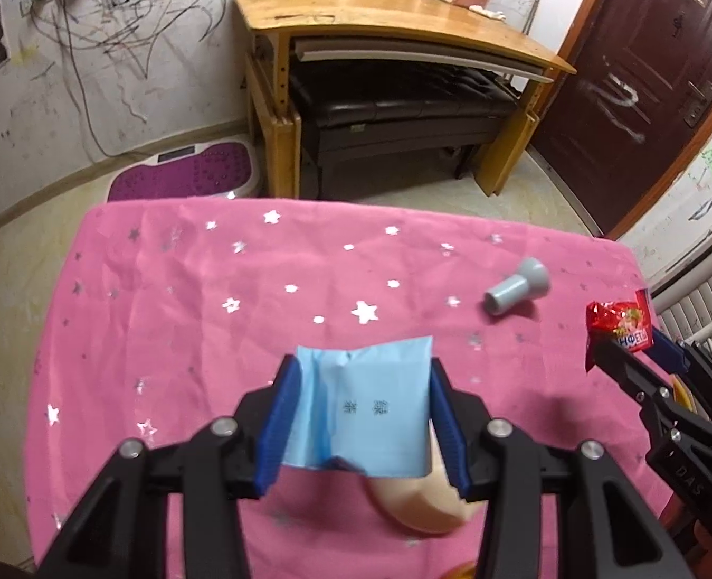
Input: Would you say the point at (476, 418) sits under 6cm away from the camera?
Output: no
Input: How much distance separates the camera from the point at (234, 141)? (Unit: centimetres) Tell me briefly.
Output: The distance from the camera to the point at (234, 141) is 119.4cm.
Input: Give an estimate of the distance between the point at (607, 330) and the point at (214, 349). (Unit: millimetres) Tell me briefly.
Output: Measured in 3D, the distance from the point at (607, 330) to the point at (214, 349) is 227mm.
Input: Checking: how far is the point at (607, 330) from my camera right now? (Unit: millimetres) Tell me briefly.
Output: The point at (607, 330) has a depth from the camera of 137mm.
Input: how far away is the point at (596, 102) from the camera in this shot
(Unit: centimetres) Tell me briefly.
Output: The z-distance from the camera to the point at (596, 102) is 114.3cm.
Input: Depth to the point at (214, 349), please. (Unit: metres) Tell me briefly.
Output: Looking through the camera, the point at (214, 349) is about 0.183m away.
